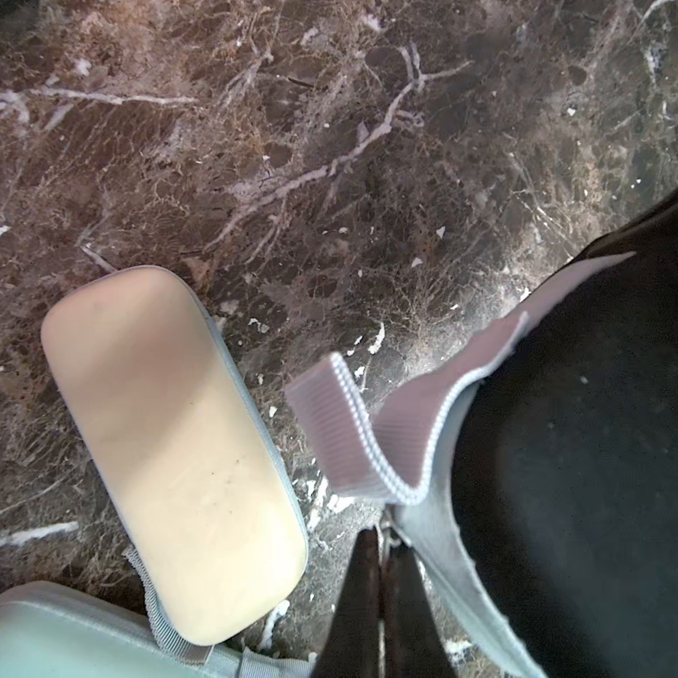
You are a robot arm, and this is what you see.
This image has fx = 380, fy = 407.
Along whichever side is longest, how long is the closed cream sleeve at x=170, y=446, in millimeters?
173 millimeters
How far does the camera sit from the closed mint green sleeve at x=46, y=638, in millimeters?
173 millimeters
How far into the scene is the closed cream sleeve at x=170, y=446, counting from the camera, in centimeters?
18.4 centimeters
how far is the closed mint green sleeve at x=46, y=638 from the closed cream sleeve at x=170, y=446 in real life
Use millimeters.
95 millimeters
